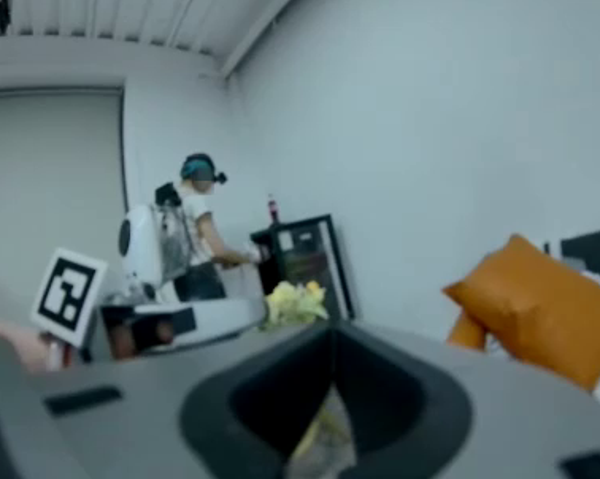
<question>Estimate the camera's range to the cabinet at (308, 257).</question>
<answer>around 1.43 metres</answer>
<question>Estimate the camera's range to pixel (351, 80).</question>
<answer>around 1.20 metres</answer>
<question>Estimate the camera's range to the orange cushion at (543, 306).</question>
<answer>around 0.43 metres</answer>
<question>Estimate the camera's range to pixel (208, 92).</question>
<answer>around 2.00 metres</answer>
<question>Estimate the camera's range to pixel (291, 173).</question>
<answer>around 1.78 metres</answer>
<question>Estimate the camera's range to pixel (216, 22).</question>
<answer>around 1.58 metres</answer>
